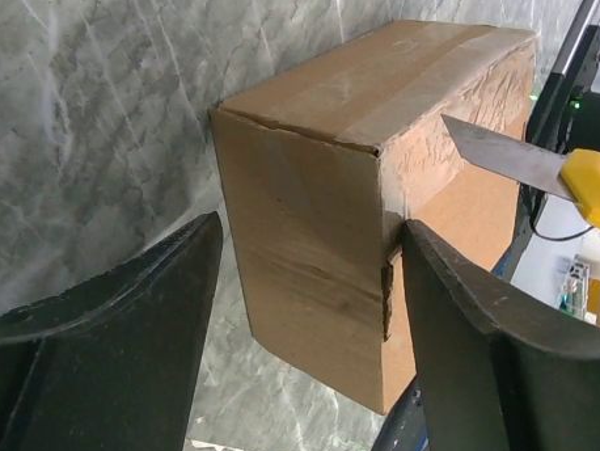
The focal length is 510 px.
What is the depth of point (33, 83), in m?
0.113
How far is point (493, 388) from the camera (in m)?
0.065
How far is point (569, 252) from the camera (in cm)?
81.9
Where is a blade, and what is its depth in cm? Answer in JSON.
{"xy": [519, 160], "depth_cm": 11.9}
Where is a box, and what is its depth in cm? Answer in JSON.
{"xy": [336, 151], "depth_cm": 12.6}
